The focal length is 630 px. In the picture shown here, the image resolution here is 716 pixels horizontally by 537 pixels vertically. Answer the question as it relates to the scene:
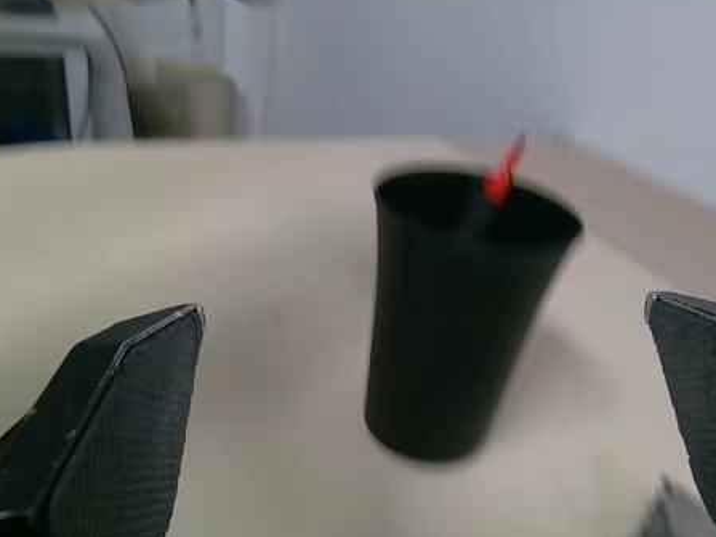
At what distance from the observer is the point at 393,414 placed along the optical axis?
0.875 feet

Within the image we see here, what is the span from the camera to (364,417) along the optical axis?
295mm

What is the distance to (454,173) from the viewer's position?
0.278 metres

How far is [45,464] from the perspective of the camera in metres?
0.058

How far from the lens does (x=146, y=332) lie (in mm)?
80

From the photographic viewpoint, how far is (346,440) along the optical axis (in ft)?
0.930

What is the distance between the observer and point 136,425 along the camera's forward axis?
74mm

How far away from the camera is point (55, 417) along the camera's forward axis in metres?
0.063

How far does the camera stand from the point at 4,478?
0.057 m
